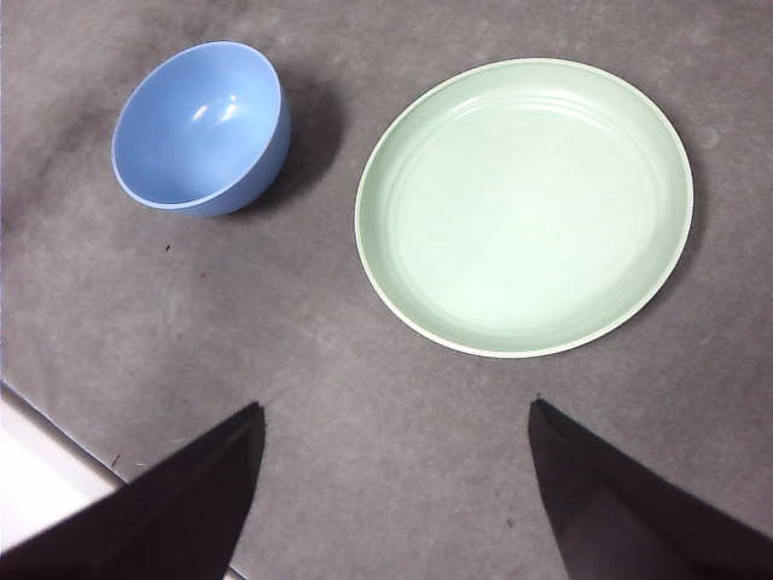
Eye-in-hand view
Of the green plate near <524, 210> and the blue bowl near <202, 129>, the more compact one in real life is the blue bowl.
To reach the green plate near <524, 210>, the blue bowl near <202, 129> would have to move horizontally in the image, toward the right.
